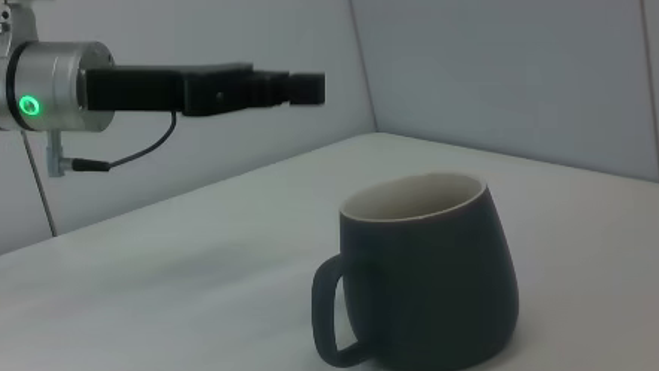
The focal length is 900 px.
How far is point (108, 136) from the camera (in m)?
0.906
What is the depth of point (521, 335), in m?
0.494
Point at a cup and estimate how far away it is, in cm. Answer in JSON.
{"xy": [424, 261], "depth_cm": 45.9}
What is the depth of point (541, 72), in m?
0.739
